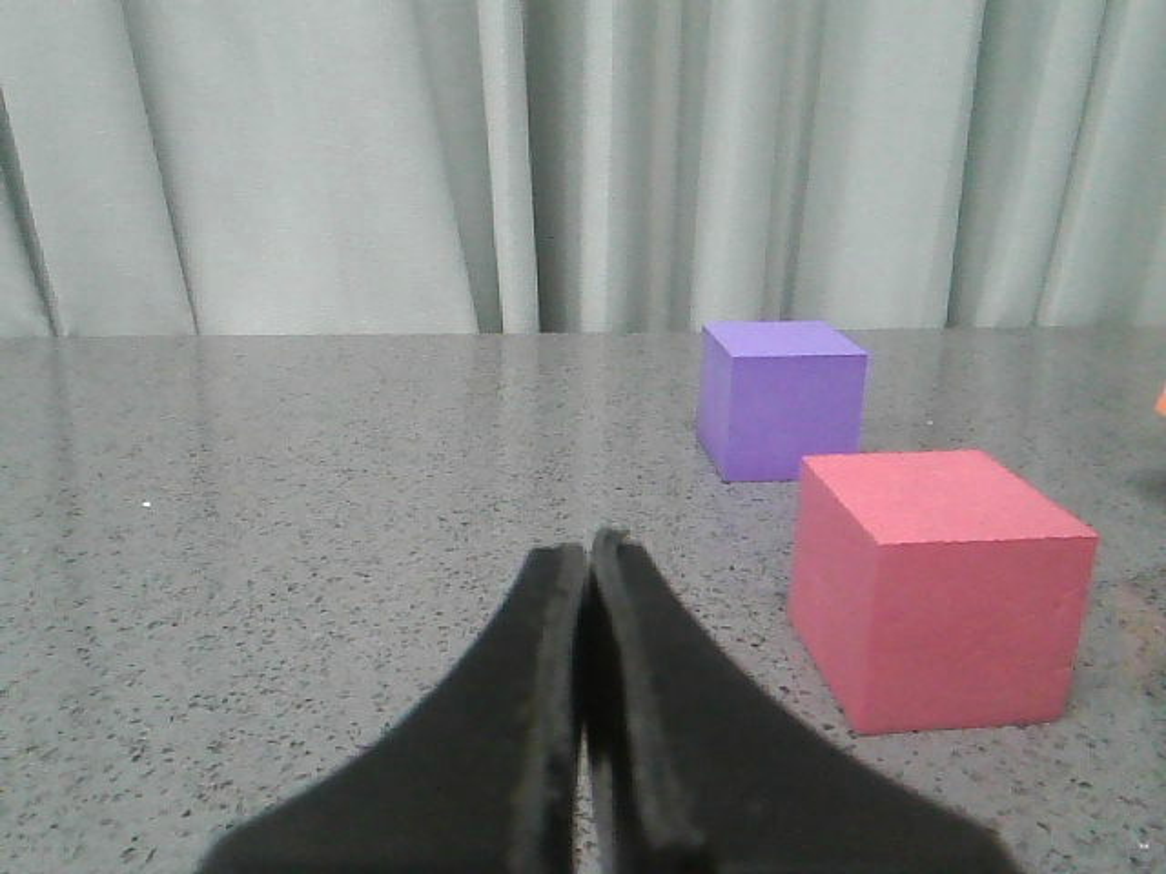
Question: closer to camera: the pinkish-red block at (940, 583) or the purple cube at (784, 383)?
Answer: The pinkish-red block

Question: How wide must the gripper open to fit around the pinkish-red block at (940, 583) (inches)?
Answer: 3.4 inches

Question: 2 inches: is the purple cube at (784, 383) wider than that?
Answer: Yes

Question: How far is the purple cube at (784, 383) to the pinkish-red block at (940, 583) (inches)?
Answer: 6.5 inches

